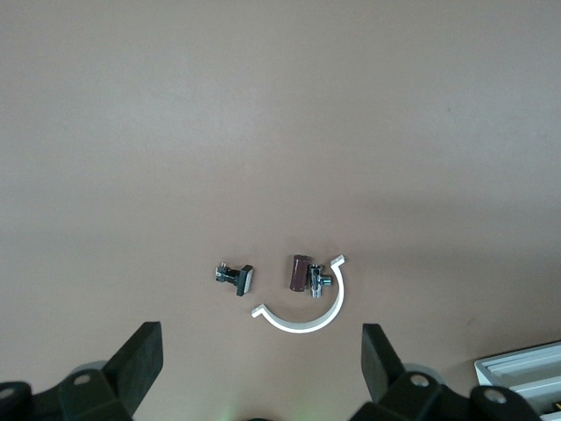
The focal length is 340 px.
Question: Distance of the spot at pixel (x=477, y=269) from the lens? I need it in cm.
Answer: 60.6 centimetres.

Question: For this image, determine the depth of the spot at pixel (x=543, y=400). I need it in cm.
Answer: 54.5 centimetres.

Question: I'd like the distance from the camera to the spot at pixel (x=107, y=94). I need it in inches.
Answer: 23.1 inches.

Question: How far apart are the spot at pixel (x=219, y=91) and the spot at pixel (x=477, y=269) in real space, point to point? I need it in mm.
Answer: 551 millimetres.

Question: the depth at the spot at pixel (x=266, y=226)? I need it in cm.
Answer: 61.3 centimetres.

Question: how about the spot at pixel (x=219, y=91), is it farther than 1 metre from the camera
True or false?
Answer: False.

